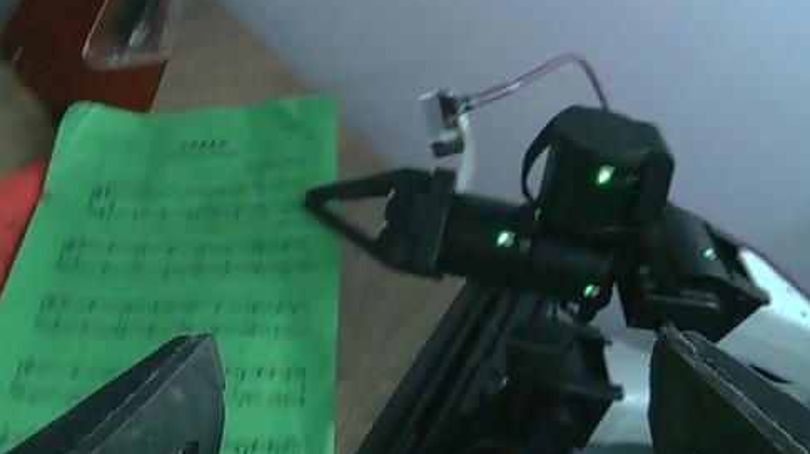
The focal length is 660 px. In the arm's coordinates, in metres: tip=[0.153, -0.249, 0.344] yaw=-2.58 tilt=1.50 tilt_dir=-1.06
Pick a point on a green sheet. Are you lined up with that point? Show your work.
Green sheet: pixel (171, 227)
Where the gripper would land if it went straight down: below the picture
Offset right in the picture ≈ -0.024 m
Offset up in the picture ≈ 0.296 m
Picture right, in the arm's axes = (cos(yaw), sin(yaw)) = (cos(-2.58), sin(-2.58)) = (-0.846, -0.533)
Picture up, in the arm's axes = (-sin(yaw), cos(yaw)) = (0.533, -0.846)
Move = offset right × picture right + offset up × picture up = -0.024 × (-0.846, -0.533) + 0.296 × (0.533, -0.846) = (0.178, -0.238) m
Goal = tip + move = (0.153, -0.249) + (0.178, -0.238) = (0.331, -0.487) m
Length of the move = √(0.178² + (-0.238)²) = 0.297 m
Lined up (within 0.02 m)? 0.297 ≥ 0.02, so no
